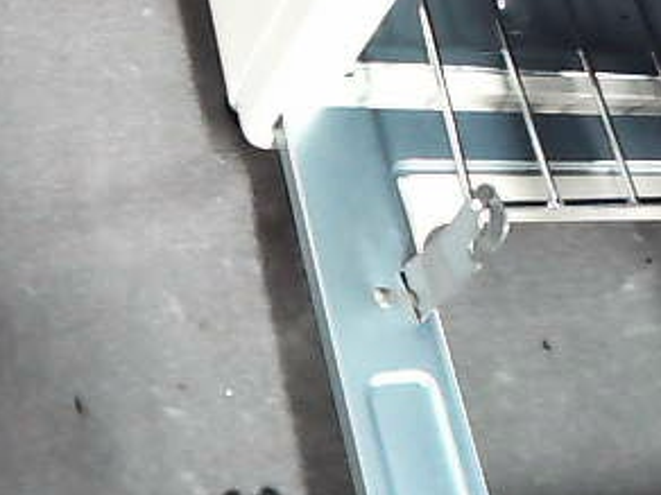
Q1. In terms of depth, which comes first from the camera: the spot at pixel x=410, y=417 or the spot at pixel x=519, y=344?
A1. the spot at pixel x=410, y=417

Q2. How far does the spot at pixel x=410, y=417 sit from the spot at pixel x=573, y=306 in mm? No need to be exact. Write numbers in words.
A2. one hundred ten millimetres

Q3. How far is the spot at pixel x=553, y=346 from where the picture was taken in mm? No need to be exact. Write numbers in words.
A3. three hundred twenty-eight millimetres

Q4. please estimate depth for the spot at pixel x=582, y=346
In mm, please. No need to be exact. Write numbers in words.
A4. three hundred thirty-two millimetres

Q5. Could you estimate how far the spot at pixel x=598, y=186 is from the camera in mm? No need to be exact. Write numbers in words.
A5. three hundred twenty millimetres

